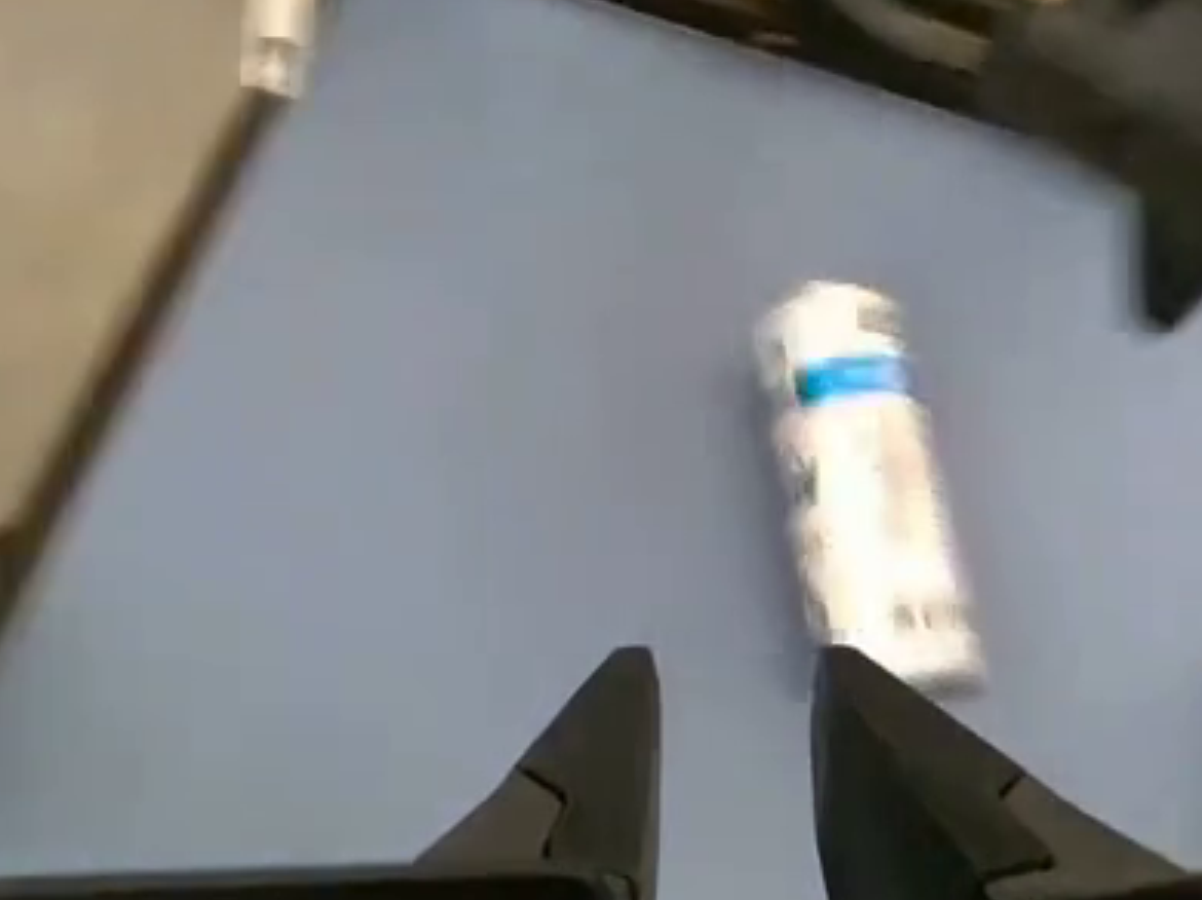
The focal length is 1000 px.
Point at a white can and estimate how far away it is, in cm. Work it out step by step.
Position in the image: (852, 423)
Endpoints: (793, 507), (937, 473)
Apparent size = sqrt((937 - 793)**2 + (507 - 473)**2) = 148 px
Actual size ~ 5.6 cm
Distance from the camera = focal length * actual size / apparent size = 1000 * 5.6 / 148 = 37.8 cm
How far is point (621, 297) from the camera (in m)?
0.436
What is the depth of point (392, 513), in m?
0.388
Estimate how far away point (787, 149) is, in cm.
47.7
